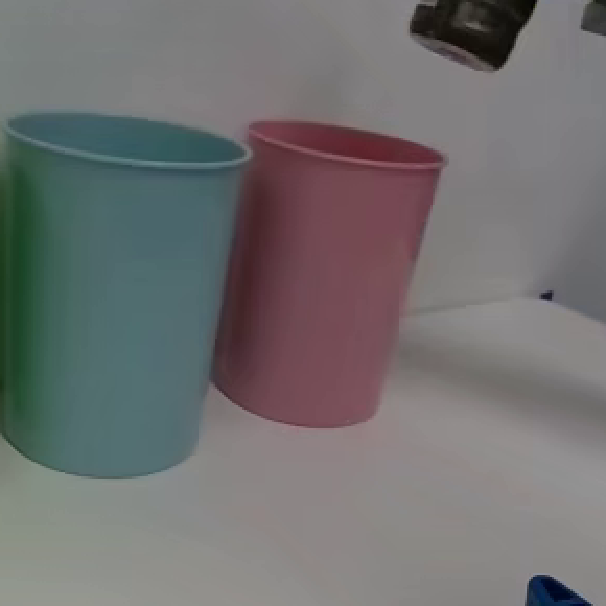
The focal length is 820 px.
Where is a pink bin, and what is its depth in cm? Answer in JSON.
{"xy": [324, 253], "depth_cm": 56.8}
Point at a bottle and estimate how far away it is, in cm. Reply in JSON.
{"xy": [477, 3], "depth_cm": 44.3}
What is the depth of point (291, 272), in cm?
58.2
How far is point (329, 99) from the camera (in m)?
0.692
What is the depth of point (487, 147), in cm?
86.7
